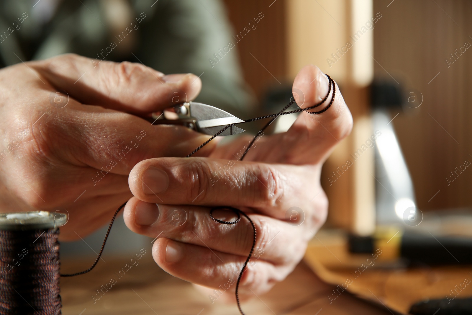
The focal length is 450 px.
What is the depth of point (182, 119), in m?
0.20
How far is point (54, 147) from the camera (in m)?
0.18
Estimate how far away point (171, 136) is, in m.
0.19
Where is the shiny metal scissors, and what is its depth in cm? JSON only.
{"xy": [199, 118], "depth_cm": 19.8}
